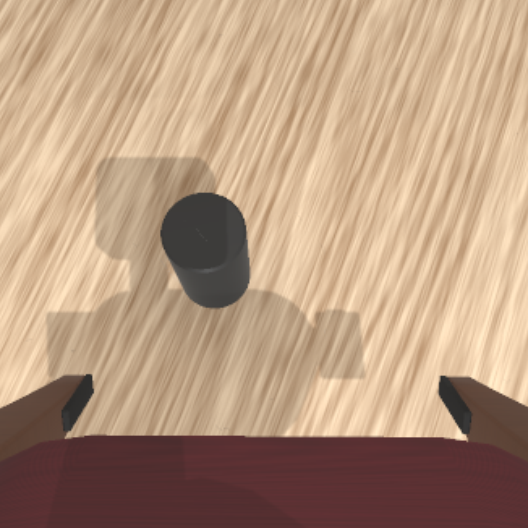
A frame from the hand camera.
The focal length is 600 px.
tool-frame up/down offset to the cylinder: 0.015 m up
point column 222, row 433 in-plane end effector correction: 0.019 m to the left; 0.075 m down
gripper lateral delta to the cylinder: 0.023 m to the left
